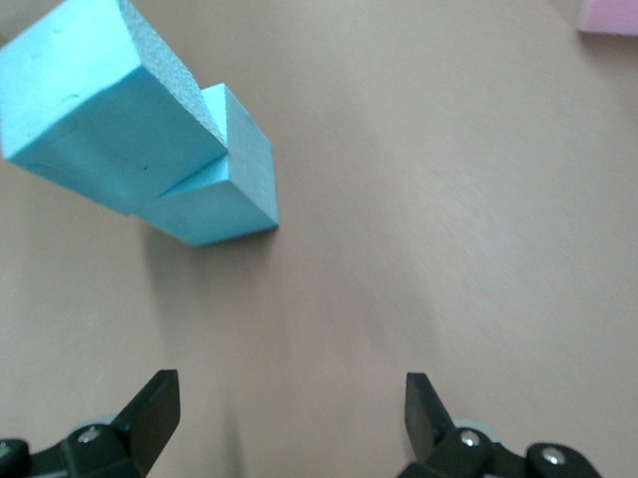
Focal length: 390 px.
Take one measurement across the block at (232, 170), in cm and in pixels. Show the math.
Actual size ≈ 8.4 cm
Opposite edges: (194, 244), (256, 126)
Apparent size = sqrt((256 - 194)^2 + (244 - 126)^2) = 133 px
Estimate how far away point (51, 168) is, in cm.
15.2
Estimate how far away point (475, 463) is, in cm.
9.4
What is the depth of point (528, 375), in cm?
17.9
